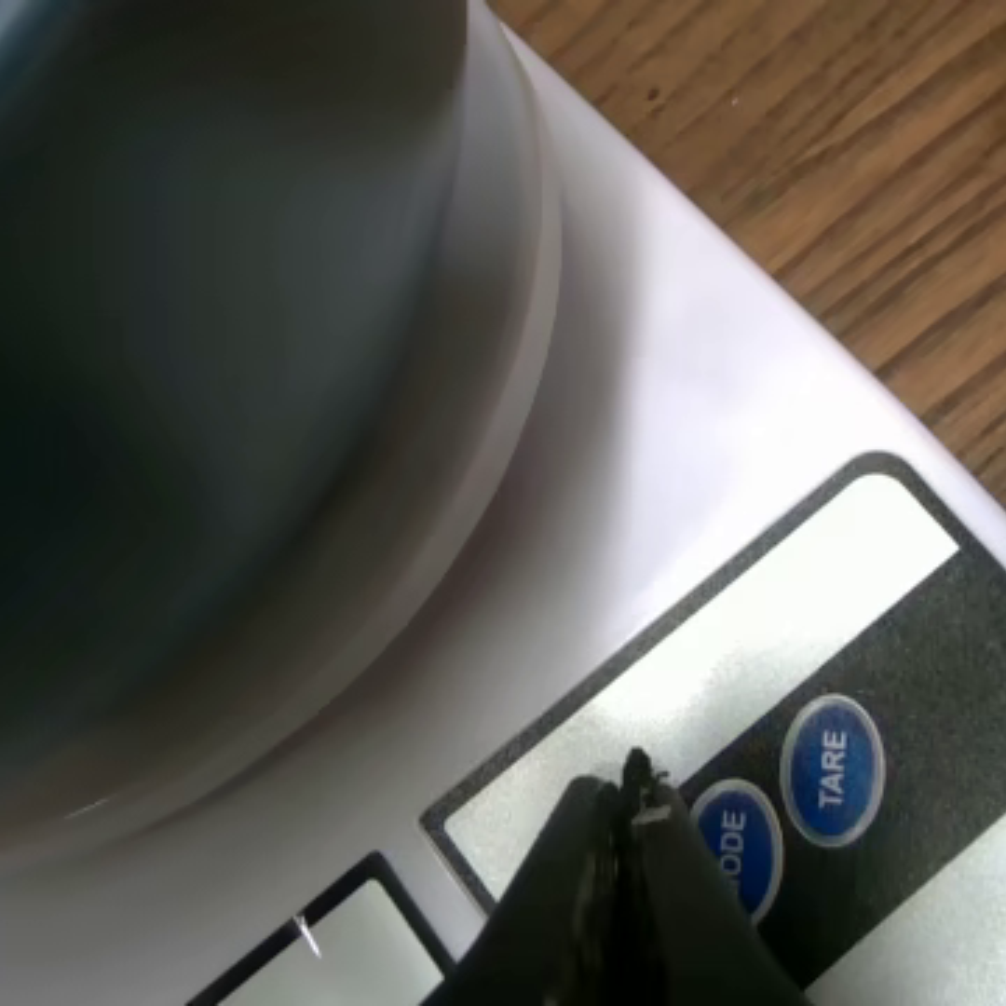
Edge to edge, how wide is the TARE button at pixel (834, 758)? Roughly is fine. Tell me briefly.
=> The TARE button at pixel (834, 758) is approximately 0.01 m in width.
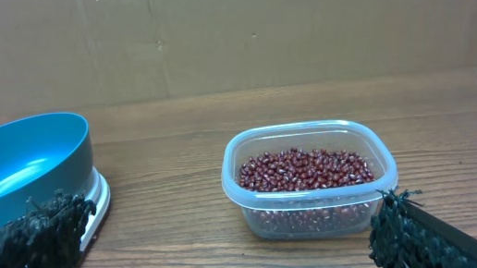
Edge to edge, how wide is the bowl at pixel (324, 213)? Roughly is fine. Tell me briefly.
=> The bowl at pixel (324, 213) is approximately 0.15 m in width.
